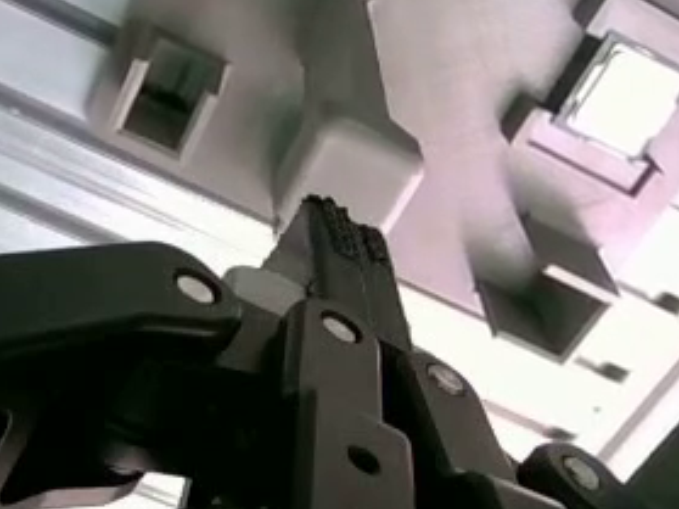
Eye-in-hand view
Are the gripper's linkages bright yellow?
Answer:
No, they're black.
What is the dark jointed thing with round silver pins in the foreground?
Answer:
A robotic gripper.
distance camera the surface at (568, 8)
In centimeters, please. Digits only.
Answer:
35.4
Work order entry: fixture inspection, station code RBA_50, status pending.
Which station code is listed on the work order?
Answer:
RBA_50
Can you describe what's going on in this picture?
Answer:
A black robotic gripper with its fingers together reaches over a pale grey surface that has several raised, box-like fixtures. One fixture at the upper right holds a bright, square, shiny piece. Strong light washes out parts of the background, and metallic strips run along the left side.
